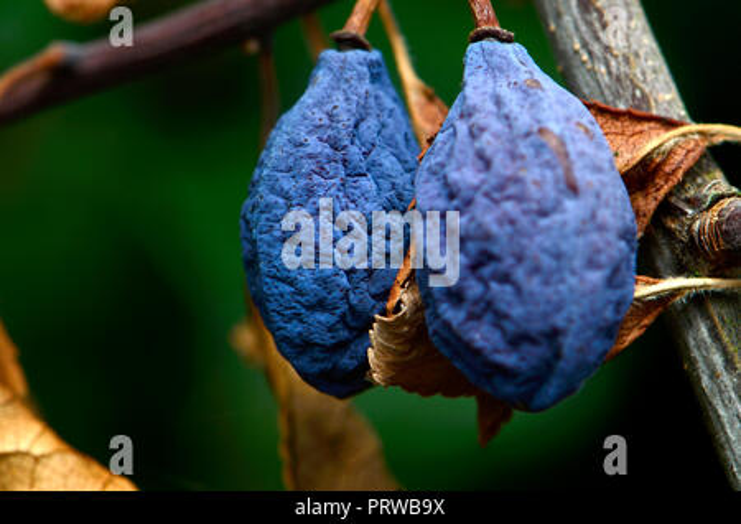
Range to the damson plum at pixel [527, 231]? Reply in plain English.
The damson plum at pixel [527, 231] is at a depth of 10.3 cm.
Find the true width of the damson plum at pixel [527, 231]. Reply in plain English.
The breadth of the damson plum at pixel [527, 231] is about 1.9 cm.
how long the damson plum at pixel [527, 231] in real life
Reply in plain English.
End to end, the damson plum at pixel [527, 231] spans about 3.1 cm.
